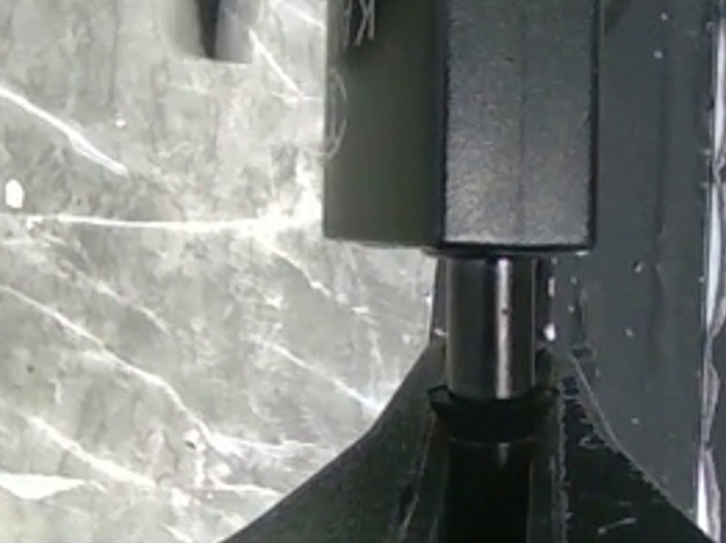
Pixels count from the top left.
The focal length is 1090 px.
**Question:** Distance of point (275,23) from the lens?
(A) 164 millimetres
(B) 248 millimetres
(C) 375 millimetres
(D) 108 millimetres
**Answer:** (C) 375 millimetres

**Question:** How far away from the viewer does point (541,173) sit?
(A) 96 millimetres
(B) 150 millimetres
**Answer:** (A) 96 millimetres

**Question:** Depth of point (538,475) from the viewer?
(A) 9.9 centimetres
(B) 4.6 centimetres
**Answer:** (A) 9.9 centimetres

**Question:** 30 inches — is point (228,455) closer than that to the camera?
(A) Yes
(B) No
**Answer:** (A) Yes

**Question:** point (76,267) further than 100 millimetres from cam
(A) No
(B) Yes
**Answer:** (B) Yes

